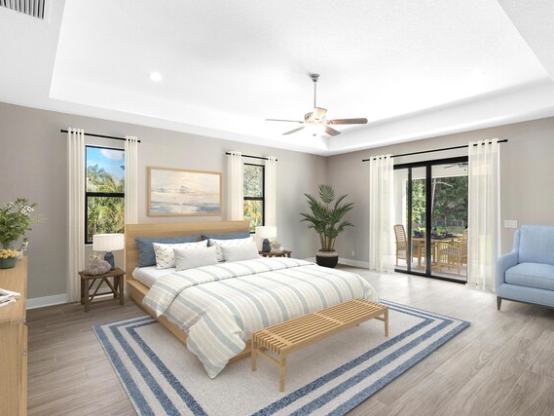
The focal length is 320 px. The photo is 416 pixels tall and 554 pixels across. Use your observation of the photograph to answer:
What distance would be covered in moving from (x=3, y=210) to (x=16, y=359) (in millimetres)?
1996

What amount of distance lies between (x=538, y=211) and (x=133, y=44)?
555 cm

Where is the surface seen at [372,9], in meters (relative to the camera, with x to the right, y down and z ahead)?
(0.73, -1.52, 2.44)

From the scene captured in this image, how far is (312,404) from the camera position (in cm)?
218

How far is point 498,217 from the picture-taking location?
495 centimetres

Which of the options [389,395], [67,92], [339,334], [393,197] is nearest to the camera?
[389,395]

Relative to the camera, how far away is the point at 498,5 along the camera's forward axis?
7.70 ft

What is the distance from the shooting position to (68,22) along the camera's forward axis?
271 centimetres

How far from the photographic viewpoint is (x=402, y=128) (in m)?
5.61

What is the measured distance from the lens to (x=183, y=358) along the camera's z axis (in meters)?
2.84

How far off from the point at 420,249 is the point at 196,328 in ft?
16.0

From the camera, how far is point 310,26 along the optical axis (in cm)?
271

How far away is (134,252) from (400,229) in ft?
15.9

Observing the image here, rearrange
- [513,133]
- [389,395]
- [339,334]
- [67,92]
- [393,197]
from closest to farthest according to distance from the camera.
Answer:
[389,395] < [339,334] < [67,92] < [513,133] < [393,197]

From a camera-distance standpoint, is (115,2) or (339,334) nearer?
(115,2)

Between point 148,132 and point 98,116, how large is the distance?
2.32 feet

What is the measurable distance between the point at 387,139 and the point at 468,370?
422cm

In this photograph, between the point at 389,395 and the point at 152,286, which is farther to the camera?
the point at 152,286

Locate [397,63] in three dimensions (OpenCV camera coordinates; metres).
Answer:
(1.28, -1.53, 3.39)

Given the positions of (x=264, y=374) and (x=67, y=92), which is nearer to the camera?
(x=264, y=374)

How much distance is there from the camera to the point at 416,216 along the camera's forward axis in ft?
20.2

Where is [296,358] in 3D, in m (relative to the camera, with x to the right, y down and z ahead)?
(0.17, 1.32, 2.82)

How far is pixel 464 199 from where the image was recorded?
5.51 m
